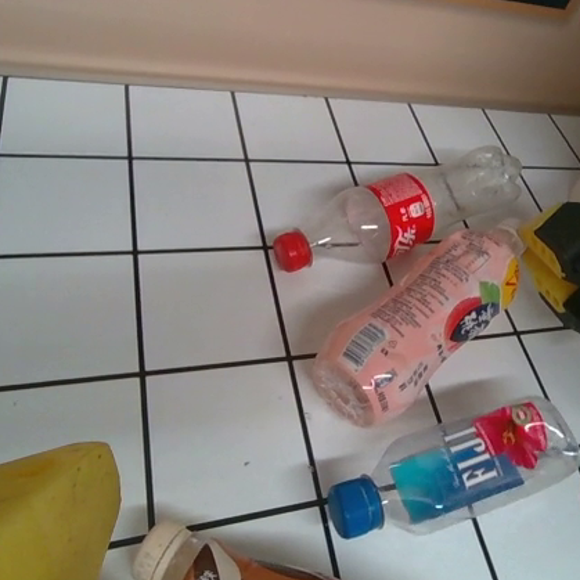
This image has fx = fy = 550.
If a gripper meant to grasp the rightmost of the pink bottle @ (414, 324) or the brown-orange bottle @ (222, 573) in the image slipped onto the other one, which did it end up grasping?
The brown-orange bottle.
Sweeping sideways from the photo's centre, which direction gets you to the edge without ever passing the pink bottle @ (414, 324), left or right?
Left.
Trimming the image from the top edge downward, which of the pink bottle @ (414, 324) or the brown-orange bottle @ (222, 573) stays visible longer?
The brown-orange bottle.
